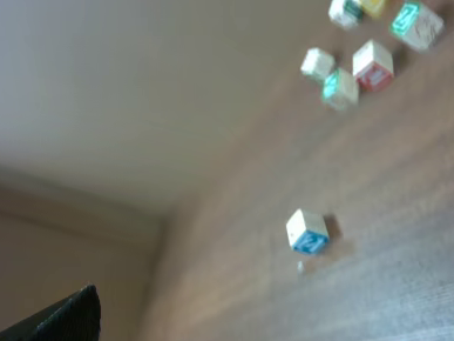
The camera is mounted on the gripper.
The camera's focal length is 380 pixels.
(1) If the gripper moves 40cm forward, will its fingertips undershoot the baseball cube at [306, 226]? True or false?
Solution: False
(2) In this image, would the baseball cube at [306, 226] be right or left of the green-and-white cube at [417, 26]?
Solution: Left
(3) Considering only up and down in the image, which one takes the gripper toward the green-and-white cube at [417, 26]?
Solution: Up
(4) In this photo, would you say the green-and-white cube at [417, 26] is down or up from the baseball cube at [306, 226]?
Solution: Up
